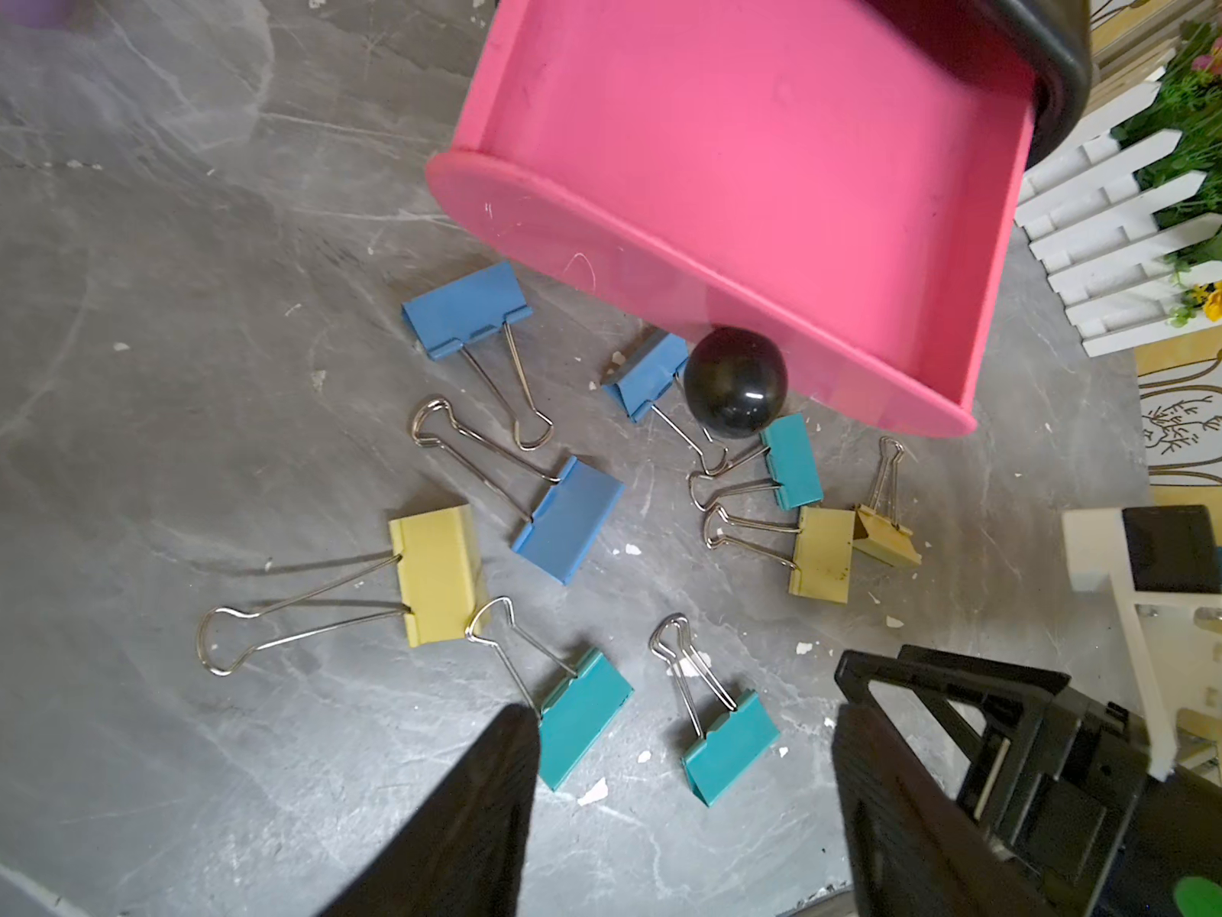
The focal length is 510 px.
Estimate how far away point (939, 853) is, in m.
0.06
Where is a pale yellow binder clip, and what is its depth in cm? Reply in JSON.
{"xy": [438, 555], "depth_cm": 21.2}
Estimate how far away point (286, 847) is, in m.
0.19
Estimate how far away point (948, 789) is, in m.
0.35
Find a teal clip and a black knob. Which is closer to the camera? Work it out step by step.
Teal clip: at (580, 708), depth ≈ 23.0 cm
Black knob: at (738, 367), depth ≈ 14.1 cm
Depths: 14.1 < 23.0
Closer to the camera: black knob
